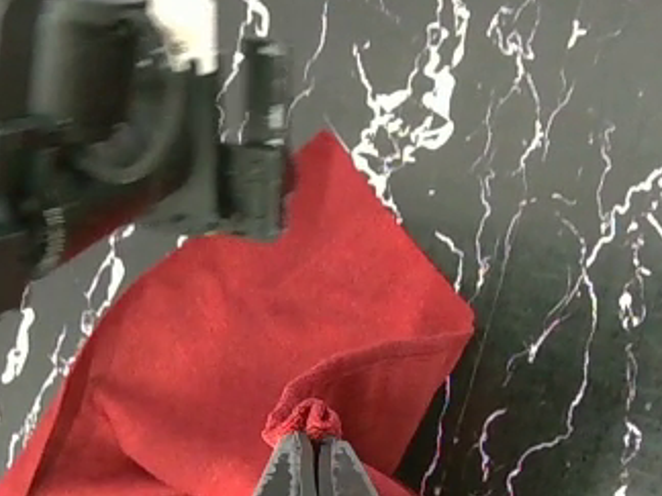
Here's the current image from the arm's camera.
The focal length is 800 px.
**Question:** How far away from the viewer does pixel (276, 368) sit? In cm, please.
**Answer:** Around 46.8 cm

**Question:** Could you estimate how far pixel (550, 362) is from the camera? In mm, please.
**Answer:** Around 435 mm

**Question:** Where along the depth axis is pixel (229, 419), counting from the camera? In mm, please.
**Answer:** Around 461 mm

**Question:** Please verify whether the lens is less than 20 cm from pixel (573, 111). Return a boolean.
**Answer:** False

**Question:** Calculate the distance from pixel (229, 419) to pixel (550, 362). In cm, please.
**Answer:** Around 18.6 cm

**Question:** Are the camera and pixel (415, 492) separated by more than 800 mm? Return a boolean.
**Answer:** False

